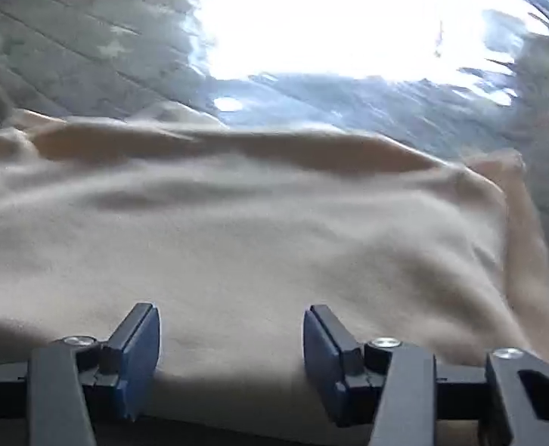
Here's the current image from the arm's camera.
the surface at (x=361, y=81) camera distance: 37.3 centimetres
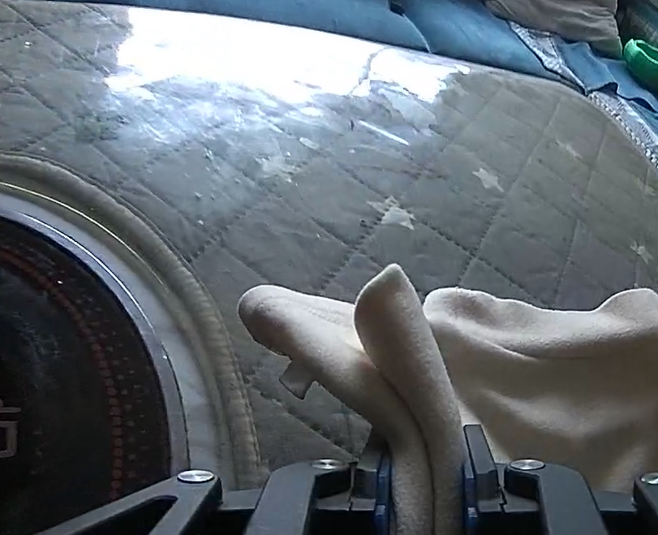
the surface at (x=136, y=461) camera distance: 21.0 centimetres
